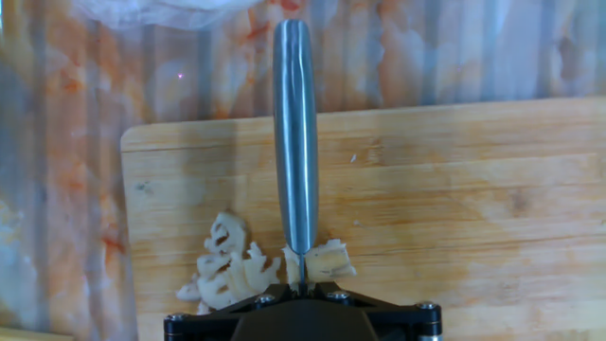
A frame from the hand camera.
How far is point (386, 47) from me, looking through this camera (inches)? Somewhere near 11.9 in.
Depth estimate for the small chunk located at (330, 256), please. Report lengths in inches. Estimated at 11.5 in.
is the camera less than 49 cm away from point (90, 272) yes
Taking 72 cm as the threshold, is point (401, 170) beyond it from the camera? no
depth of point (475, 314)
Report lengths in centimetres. Approximately 29.6 cm.
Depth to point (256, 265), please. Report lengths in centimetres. Its depth is about 28.9 cm.
